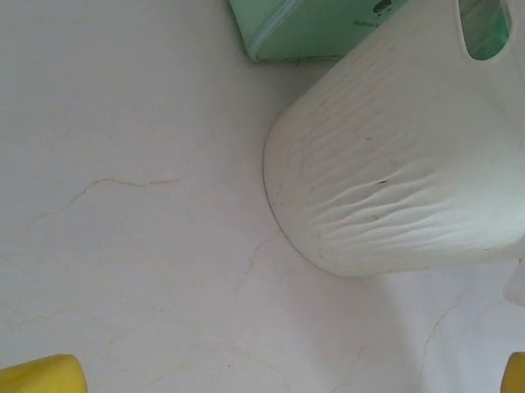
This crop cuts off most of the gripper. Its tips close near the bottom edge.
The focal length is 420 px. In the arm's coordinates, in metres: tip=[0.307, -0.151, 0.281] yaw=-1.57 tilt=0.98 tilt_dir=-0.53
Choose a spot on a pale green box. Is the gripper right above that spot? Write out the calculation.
Pale green box: at (298, 12)
Spot straight below the gripper: (65, 374)
Gap right in the picture ~ 0.129 m
Gap up in the picture ~ 0.319 m
Picture right, in the arm's axes = (cos(yaw), sin(yaw)) = (cos(-1.57), sin(-1.57)) = (0.001, -1.000)
Picture up, in the arm's axes = (-sin(yaw), cos(yaw)) = (1.000, 0.001)
Move = gap right * picture right + gap up * picture up = 0.129 * (0.001, -1.000) + 0.319 * (1.000, 0.001) = (0.319, -0.129) m
New position = tip + move = (0.307, -0.151) + (0.319, -0.129) = (0.626, -0.280) m
Distance to move = sqrt(0.319**2 + (-0.129)**2) = 0.344 m
Lined up (within 0.02 m)? 0.344 >= 0.02, so no
